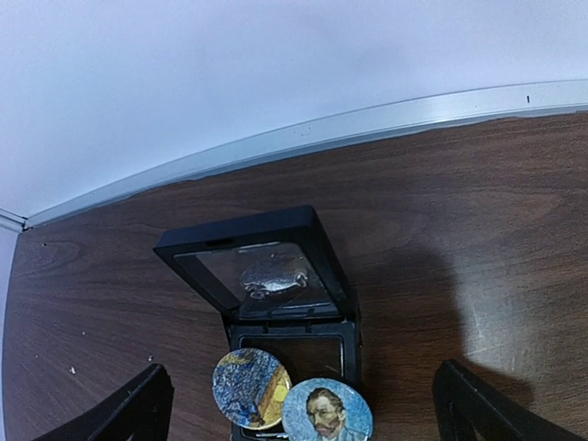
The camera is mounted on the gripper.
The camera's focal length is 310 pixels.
depth at the surface at (370, 236) (mm): 154
depth reading for the surface at (459, 425) (mm): 73
camera-to-surface at (514, 310) distance (mm): 112
